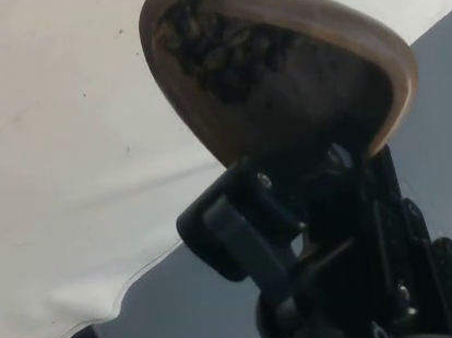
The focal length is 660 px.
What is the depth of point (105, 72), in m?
0.46
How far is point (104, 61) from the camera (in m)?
0.45
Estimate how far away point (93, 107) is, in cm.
48.5
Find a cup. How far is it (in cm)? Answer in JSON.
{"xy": [280, 69], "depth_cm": 20.4}
